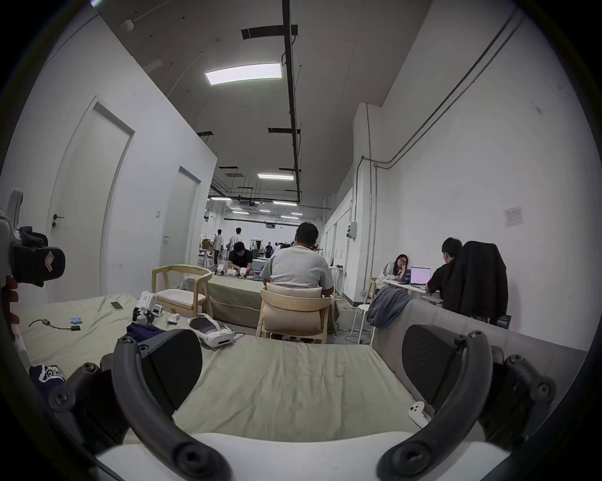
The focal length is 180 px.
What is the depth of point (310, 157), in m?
7.298
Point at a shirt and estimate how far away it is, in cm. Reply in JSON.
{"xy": [298, 268], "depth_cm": 130.8}
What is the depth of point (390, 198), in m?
3.616
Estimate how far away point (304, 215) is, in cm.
801.5
